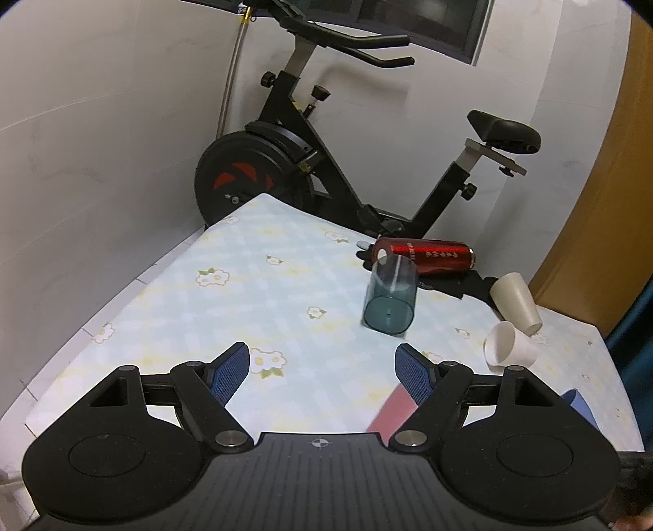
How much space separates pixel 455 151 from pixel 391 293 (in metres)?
0.91

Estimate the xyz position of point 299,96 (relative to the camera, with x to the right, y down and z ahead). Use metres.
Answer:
(-0.093, -0.706, 1.067)

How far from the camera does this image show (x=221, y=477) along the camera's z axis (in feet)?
0.15

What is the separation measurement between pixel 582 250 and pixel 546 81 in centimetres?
72.1

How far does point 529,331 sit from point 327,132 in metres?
1.00

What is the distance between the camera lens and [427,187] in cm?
111.7

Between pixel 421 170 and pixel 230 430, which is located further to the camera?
pixel 421 170

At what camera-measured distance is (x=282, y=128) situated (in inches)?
34.70

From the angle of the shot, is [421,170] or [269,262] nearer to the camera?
[269,262]

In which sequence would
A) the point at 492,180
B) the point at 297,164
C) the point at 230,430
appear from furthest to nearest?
the point at 492,180
the point at 297,164
the point at 230,430

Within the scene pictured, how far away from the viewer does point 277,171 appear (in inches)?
36.90

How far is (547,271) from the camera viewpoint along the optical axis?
577 millimetres

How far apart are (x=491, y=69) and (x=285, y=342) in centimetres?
113.8

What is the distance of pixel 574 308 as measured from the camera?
0.56m

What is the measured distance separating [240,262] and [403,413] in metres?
0.30

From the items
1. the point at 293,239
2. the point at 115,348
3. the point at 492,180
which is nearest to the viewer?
the point at 115,348

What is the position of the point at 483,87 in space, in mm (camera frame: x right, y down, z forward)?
(582, -678, 843)

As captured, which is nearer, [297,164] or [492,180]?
[297,164]

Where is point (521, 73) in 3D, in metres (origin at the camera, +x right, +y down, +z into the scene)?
(0.723, -0.730, 0.750)

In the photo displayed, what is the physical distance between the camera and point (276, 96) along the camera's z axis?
2.698 ft

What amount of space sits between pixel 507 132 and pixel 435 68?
0.47 meters

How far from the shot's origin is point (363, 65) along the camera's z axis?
3.078 feet

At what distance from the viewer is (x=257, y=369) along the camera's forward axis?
0.30m
